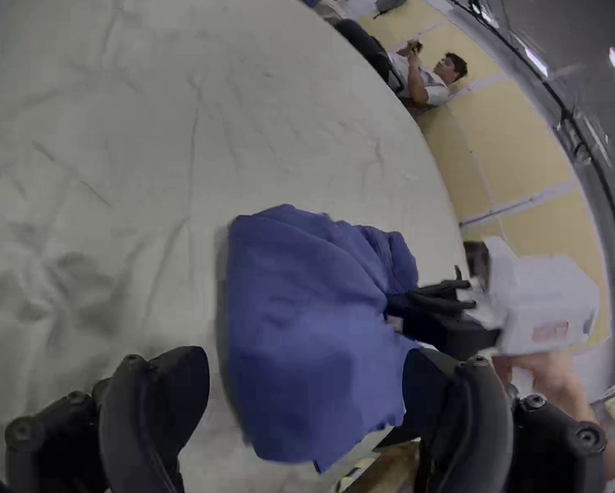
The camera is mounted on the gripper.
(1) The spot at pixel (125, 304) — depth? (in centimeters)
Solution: 9.3
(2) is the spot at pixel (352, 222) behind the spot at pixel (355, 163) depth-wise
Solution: no
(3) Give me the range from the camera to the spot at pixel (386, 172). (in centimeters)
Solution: 41.2
